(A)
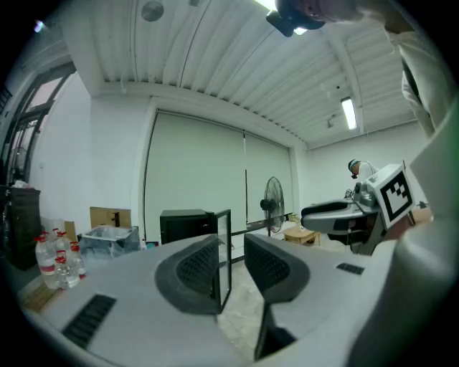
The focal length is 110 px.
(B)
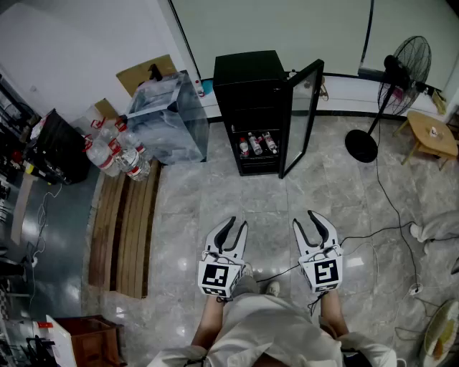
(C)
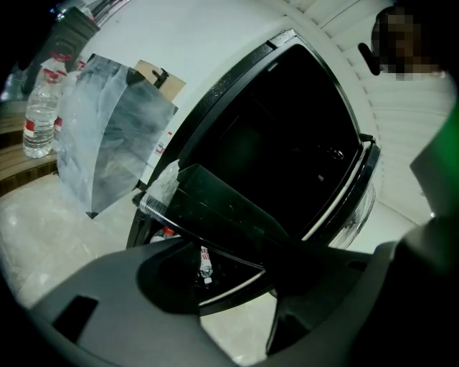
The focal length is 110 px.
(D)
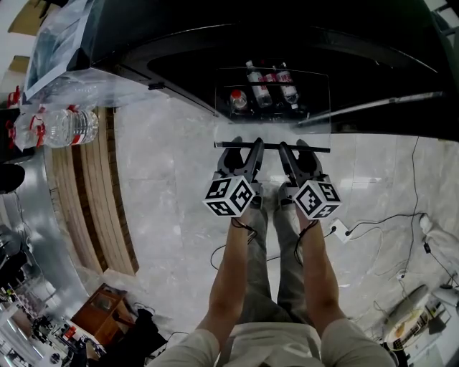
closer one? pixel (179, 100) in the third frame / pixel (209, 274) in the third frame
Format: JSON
{"estimate": "pixel (209, 274) in the third frame"}
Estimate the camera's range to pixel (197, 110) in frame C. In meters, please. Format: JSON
{"estimate_m": 0.12}
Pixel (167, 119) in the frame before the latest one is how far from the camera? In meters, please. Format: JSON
{"estimate_m": 0.65}
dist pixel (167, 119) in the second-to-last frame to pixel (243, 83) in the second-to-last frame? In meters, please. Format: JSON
{"estimate_m": 0.77}
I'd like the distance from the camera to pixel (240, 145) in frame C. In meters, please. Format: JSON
{"estimate_m": 0.44}
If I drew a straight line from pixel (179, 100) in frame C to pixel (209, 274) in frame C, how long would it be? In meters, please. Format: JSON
{"estimate_m": 1.08}
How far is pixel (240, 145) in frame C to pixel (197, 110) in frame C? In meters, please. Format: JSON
{"estimate_m": 0.33}
